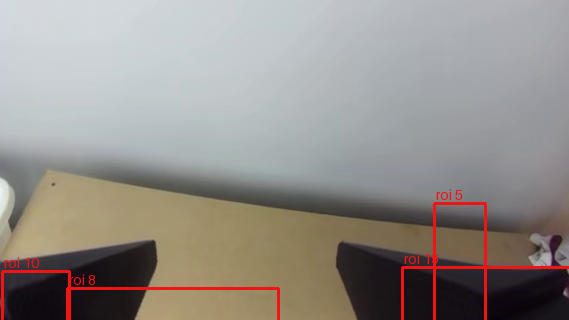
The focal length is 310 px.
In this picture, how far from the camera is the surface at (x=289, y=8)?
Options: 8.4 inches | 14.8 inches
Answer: 14.8 inches
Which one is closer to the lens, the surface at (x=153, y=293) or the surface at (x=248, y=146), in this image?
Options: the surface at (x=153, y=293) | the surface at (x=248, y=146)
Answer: the surface at (x=153, y=293)
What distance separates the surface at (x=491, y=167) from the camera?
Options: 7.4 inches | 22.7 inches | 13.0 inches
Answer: 22.7 inches
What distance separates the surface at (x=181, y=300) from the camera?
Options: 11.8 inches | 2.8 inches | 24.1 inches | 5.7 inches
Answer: 11.8 inches
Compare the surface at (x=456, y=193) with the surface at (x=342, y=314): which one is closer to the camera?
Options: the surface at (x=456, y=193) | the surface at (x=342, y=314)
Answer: the surface at (x=342, y=314)
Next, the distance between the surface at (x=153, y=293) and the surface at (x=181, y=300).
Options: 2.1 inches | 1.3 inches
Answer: 1.3 inches
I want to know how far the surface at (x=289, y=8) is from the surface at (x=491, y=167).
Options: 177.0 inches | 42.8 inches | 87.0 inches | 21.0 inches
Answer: 21.0 inches
